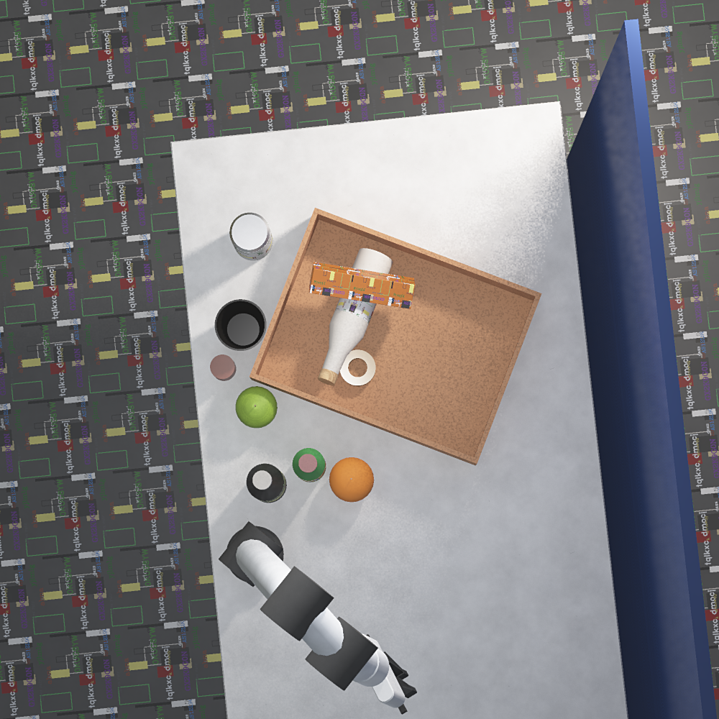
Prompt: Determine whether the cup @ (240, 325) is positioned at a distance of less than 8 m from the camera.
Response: yes

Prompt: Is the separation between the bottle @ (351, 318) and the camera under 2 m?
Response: no

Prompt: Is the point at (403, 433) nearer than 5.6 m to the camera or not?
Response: yes

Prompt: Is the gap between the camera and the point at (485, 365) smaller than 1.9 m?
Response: no

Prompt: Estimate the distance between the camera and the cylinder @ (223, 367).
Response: 4.44 m

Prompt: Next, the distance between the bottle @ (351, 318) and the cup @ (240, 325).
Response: 0.20 m

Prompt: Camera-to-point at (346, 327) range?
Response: 4.40 m

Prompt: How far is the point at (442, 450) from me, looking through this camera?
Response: 4.40 m

